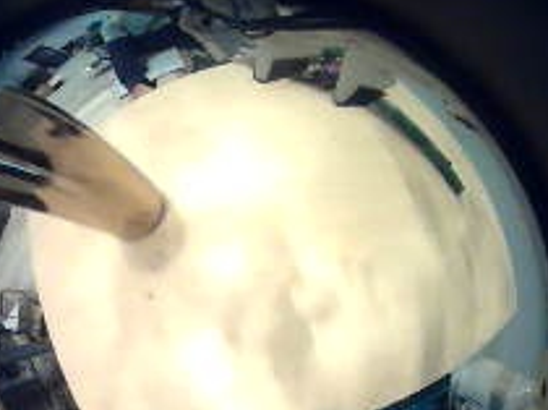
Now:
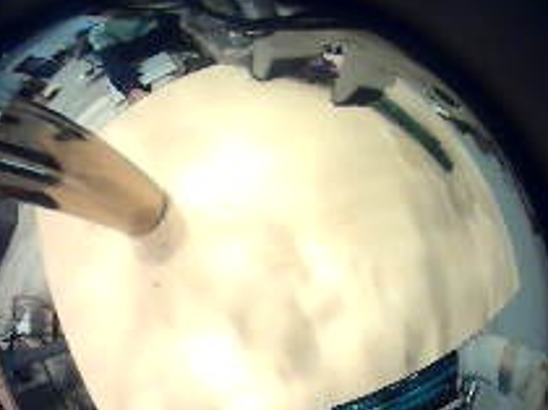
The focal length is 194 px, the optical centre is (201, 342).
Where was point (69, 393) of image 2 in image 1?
[54, 391]
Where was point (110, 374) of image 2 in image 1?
[97, 381]
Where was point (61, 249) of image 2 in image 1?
[51, 247]
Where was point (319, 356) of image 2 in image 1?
[313, 373]
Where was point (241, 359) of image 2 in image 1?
[233, 373]
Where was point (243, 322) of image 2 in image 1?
[237, 336]
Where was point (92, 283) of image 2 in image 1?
[81, 285]
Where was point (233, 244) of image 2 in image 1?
[231, 253]
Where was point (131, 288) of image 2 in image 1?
[122, 293]
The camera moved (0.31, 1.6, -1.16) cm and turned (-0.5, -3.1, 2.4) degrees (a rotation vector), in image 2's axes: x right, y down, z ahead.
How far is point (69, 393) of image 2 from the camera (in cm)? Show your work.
In image 1: (54, 391)
Lens distortion: too large to triangulate
Depth by eye: about 159.2 cm
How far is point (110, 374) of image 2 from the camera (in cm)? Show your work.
In image 1: (97, 381)
Lens distortion: too large to triangulate
Depth by eye: about 39.4 cm
